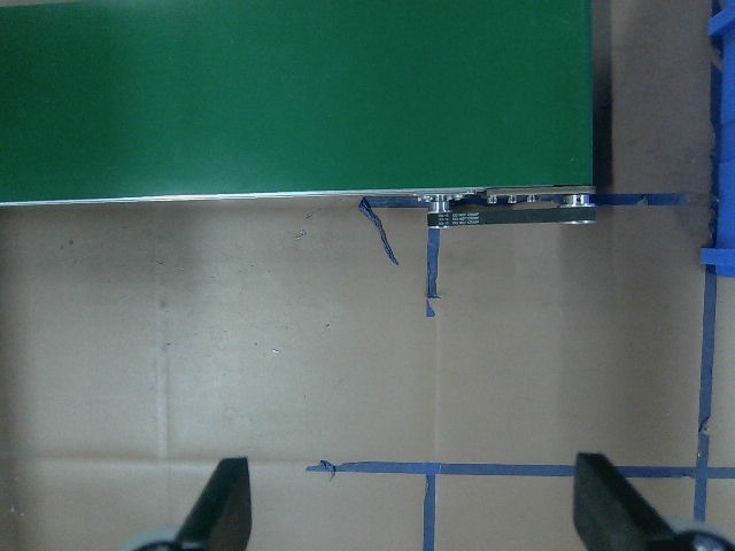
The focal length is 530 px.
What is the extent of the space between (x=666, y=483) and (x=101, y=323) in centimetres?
52.9

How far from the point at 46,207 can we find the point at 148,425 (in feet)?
0.72

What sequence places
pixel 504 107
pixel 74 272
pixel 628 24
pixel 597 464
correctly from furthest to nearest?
pixel 74 272, pixel 628 24, pixel 504 107, pixel 597 464

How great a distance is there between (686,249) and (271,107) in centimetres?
36.6

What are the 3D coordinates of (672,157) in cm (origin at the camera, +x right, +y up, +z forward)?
(25.8, 10.0, 45.4)

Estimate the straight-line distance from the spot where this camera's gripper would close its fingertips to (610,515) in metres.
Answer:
0.06

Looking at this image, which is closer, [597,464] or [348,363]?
[597,464]

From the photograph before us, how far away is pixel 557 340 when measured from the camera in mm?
469

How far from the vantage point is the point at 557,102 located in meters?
0.39

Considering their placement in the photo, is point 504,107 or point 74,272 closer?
point 504,107

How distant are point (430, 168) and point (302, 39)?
0.14 meters

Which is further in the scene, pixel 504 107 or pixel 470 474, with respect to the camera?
pixel 470 474

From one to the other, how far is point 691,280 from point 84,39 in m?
0.53

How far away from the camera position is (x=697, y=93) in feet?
1.48

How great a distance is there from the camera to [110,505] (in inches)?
19.71

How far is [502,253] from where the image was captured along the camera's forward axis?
0.47 metres

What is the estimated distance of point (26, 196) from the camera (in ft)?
1.36

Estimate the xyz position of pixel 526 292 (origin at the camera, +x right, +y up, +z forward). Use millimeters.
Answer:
(137, -15, 468)

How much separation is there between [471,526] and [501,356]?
158 mm

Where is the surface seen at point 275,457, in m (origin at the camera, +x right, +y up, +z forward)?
(-0.087, -0.167, 0.489)

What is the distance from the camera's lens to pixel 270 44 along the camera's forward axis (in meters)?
0.40

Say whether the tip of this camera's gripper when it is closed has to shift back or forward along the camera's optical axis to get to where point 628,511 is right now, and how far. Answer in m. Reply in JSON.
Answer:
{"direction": "back", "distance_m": 0.045}

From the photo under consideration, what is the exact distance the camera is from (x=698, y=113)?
1.478 ft

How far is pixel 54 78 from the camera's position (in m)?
0.41

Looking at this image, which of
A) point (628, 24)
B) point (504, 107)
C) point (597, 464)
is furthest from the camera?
point (628, 24)

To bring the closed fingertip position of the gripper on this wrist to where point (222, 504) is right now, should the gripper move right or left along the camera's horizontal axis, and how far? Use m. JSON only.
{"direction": "left", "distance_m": 0.045}

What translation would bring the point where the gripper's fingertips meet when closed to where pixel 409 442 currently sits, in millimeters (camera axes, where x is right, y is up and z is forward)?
(24, -93, 321)
